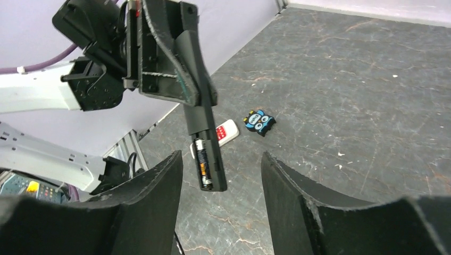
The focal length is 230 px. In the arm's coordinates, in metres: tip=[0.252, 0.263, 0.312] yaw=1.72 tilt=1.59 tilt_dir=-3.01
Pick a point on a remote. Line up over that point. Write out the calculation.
Remote: at (227, 132)
Going straight down, the gripper lands at: (312, 251)
Offset right in the picture: about -0.134 m
Offset up in the picture: about 0.276 m
Picture right, in the arm's axes = (cos(yaw), sin(yaw)) = (cos(1.72), sin(1.72)) = (-0.149, 0.989)
Picture up, in the arm's axes = (-sin(yaw), cos(yaw)) = (-0.989, -0.149)
Move = offset right * picture right + offset up * picture up = -0.134 * (-0.149, 0.989) + 0.276 * (-0.989, -0.149) = (-0.253, -0.174) m
New position = tip + move = (0.252, 0.263) + (-0.253, -0.174) = (-0.001, 0.089) m
Length of the move = sqrt((-0.253)^2 + (-0.174)^2) = 0.307 m
Lined up already (within 0.02 m)? 0.307 >= 0.02, so no
